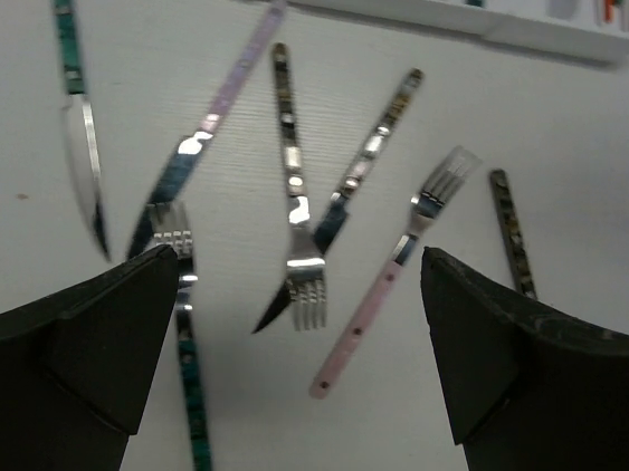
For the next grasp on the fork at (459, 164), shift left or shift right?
My answer: right.
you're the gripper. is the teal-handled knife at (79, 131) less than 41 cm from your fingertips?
yes
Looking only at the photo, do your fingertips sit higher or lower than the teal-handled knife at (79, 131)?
In the photo, the fingertips appear lower than the teal-handled knife at (79, 131).
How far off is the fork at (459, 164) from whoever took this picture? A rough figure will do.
About 35 cm.
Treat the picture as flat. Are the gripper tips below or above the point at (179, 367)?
The gripper tips appear above the point at (179, 367) in the picture.
